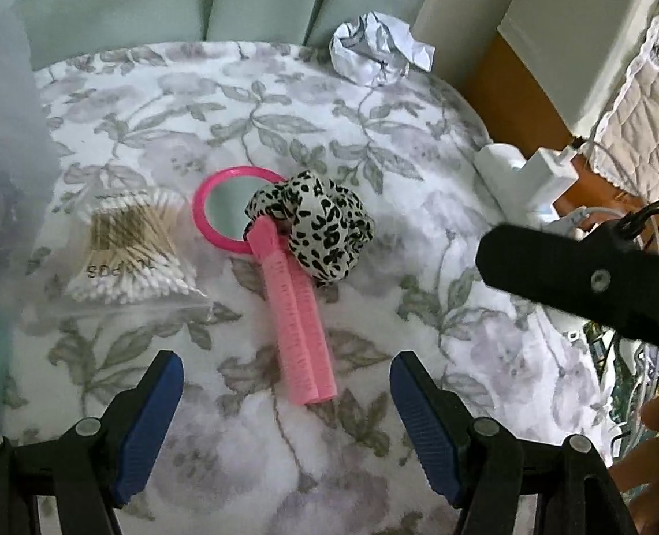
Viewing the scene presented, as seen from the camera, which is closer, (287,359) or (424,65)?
(287,359)

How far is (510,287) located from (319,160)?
211 mm

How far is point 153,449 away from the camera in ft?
0.258

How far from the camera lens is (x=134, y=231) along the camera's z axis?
0.575 ft

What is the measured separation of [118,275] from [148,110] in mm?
179

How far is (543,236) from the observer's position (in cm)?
8.2

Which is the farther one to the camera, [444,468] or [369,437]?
[369,437]

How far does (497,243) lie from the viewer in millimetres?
92

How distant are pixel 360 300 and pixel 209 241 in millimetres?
100

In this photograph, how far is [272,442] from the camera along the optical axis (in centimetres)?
16.3

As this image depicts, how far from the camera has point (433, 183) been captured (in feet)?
0.946

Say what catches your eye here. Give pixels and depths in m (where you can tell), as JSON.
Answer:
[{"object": "pink hand mirror", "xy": [280, 295]}, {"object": "crumpled paper ball", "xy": [375, 50], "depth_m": 0.291}, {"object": "leopard-print scrunchie", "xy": [315, 226], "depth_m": 0.171}]

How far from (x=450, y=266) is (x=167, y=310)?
192 mm

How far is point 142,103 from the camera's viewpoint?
0.866 feet

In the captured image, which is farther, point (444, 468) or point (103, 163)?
point (103, 163)

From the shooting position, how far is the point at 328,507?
0.499 ft

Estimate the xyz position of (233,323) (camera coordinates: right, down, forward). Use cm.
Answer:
(-5.3, 3.1, 19.0)

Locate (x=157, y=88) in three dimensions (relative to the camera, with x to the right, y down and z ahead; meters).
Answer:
(-0.159, -0.174, 0.279)
